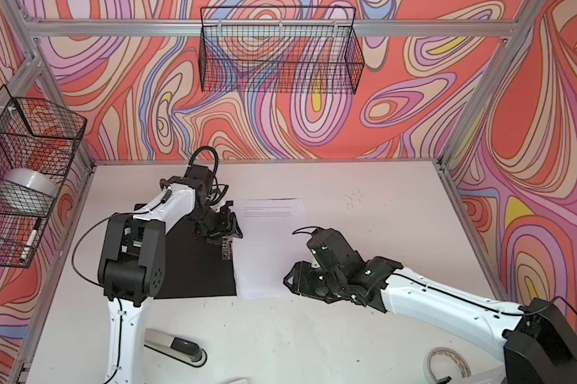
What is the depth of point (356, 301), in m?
0.62
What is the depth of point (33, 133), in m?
0.91
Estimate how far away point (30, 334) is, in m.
0.92
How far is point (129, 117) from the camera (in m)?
1.15
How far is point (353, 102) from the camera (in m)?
1.12
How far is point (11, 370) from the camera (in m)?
0.87
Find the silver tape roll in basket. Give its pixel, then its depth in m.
(31, 179), 0.758 m
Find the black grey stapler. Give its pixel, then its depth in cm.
(187, 352), 79.9 cm
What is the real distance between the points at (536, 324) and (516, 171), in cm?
59.9
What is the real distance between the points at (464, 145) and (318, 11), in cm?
64.7
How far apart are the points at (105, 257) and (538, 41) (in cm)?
106.6
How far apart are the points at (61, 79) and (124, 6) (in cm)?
28.5
